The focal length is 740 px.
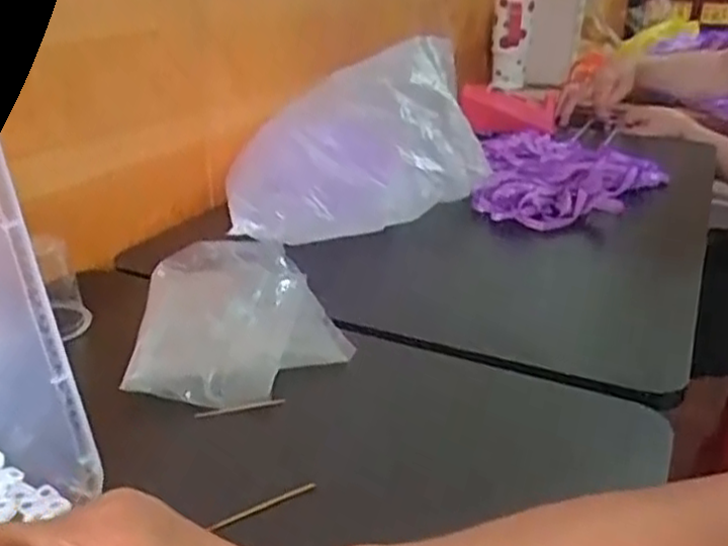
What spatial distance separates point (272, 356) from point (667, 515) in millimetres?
287

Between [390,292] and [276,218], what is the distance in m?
0.201

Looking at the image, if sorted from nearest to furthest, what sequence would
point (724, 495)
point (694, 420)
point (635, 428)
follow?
point (724, 495) → point (635, 428) → point (694, 420)

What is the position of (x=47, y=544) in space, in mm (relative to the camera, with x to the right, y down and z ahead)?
(-78, 67, 182)

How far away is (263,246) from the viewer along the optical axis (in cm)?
64.9

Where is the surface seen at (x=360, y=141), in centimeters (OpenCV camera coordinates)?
(-0.3, -12.9, 72.0)

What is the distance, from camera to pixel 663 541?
0.283 m

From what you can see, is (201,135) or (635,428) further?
(201,135)

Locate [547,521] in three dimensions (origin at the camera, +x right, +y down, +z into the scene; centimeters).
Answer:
(7.1, 9.6, 28.6)

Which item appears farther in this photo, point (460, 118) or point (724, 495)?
point (460, 118)

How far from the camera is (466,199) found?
80.9cm

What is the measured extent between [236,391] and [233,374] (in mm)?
16

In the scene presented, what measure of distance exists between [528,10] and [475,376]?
38.32 inches

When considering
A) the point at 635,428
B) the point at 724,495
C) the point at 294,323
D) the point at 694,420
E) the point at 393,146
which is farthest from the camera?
the point at 694,420

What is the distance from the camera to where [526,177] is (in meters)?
0.846

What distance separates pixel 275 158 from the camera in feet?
2.317

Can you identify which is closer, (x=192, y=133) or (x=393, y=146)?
(x=393, y=146)

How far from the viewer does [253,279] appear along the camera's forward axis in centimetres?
60.5

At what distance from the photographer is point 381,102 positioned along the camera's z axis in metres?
0.748

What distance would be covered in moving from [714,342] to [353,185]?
0.727 m

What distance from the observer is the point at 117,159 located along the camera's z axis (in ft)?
2.505

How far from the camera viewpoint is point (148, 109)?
0.786 meters

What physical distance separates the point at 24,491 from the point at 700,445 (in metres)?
1.236
